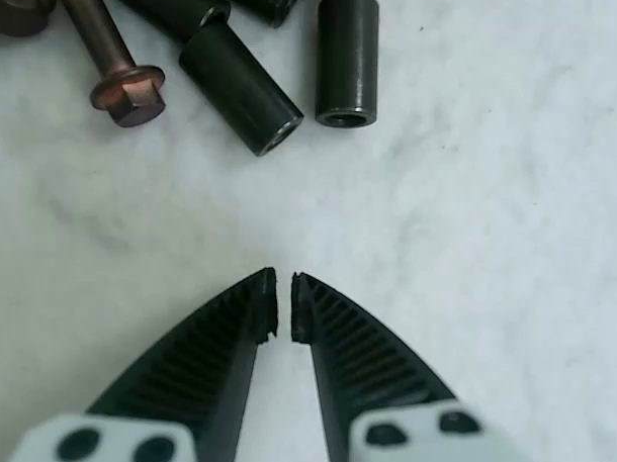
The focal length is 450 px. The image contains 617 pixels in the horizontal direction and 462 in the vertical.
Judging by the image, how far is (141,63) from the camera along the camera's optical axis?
0.481 feet

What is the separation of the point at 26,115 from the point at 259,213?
0.08m

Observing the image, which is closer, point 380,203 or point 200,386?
point 200,386

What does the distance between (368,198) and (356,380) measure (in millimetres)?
73

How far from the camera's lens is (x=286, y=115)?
13.6 centimetres

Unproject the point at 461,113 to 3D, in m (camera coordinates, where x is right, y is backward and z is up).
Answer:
(0.053, -0.157, 0.041)

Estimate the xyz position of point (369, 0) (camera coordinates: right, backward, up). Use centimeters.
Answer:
(1.9, -14.0, 7.1)

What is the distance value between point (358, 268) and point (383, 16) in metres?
0.09

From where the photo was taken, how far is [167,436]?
7.5cm

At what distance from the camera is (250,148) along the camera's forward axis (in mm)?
142

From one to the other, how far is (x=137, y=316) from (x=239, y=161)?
2.29 inches

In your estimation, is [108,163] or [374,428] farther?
[108,163]

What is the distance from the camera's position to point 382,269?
0.499ft

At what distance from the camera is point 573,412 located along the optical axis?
0.16 m

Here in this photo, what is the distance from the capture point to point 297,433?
0.481ft

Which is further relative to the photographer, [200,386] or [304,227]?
[304,227]

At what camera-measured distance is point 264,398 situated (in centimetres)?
14.8

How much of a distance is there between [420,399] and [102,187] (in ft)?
0.37

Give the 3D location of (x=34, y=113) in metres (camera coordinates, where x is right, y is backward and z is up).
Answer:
(-0.083, -0.139, 0.035)

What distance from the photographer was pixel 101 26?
0.13 meters

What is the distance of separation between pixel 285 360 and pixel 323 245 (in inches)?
1.54
